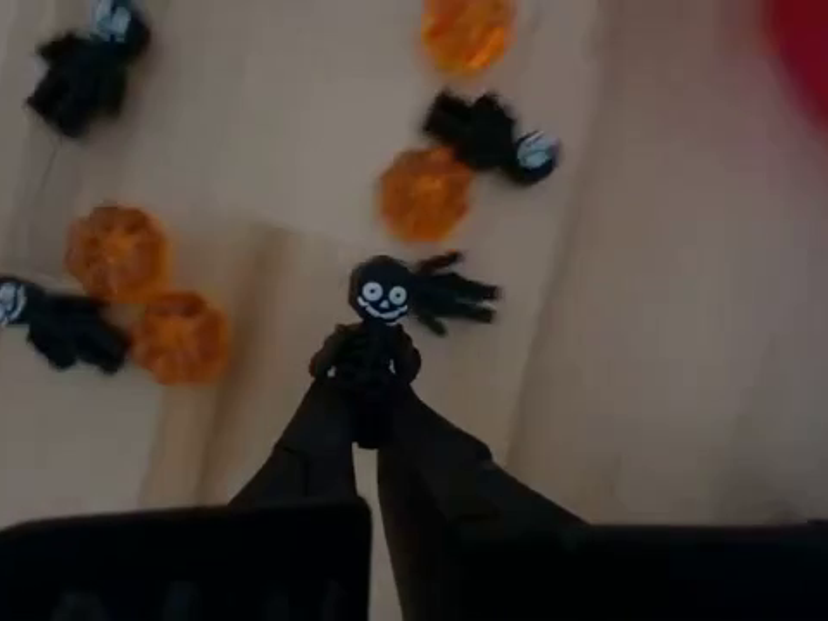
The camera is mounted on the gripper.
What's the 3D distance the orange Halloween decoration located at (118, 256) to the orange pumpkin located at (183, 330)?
They're about 2.4cm apart.
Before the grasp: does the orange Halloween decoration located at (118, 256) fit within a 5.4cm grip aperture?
Yes.
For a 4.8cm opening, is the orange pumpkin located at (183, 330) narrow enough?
Yes.
